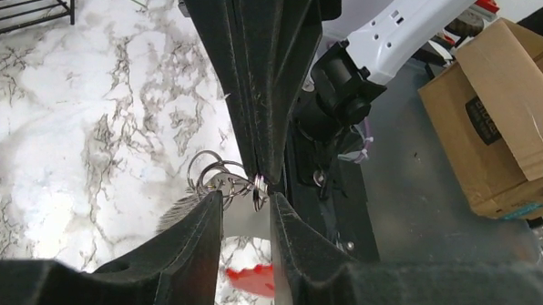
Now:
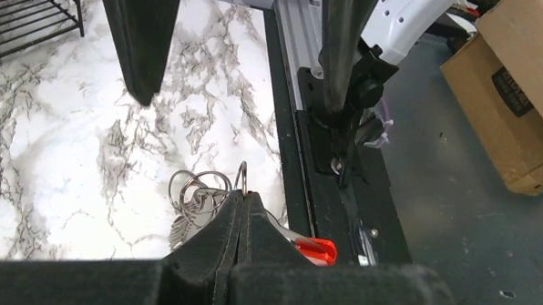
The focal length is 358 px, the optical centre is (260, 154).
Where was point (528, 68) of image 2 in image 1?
[499, 101]
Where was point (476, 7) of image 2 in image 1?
[452, 36]
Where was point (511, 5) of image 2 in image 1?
[488, 40]
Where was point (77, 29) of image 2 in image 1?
[68, 16]
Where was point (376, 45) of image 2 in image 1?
[364, 67]
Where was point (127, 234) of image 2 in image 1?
[109, 233]
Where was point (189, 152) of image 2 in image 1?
[176, 153]
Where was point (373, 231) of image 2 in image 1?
[350, 244]
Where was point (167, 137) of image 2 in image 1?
[154, 136]
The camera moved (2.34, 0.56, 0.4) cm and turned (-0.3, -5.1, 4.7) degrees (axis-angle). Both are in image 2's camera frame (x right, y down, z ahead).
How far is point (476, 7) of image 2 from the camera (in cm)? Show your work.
Match in image 1: (452, 36)
Lens distortion: small
With the camera's turn undone = (452, 36) rotated by (0.3, 5.1, -4.7) degrees = (484, 10)
Parallax in x = 484 - 476 = 8 px, too small to triangulate
Depth by eye ≈ 93.9 cm
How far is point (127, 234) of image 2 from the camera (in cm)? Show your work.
Match in image 1: (109, 233)
Lens distortion: small
With the camera's turn undone = (109, 233) rotated by (0.3, 5.1, -4.7) degrees = (152, 239)
Parallax in x = 152 - 127 = 25 px
Pixels from centre = 152 - 260 = -108 px
Depth = (focal length × move right - pixels from centre × move ahead) / parallax = (358 × 2.34 - (-108) × 0.4) / 25 = (837.72 - (-43.2)) / 25 = 880.92 / 25 = 35.2 cm
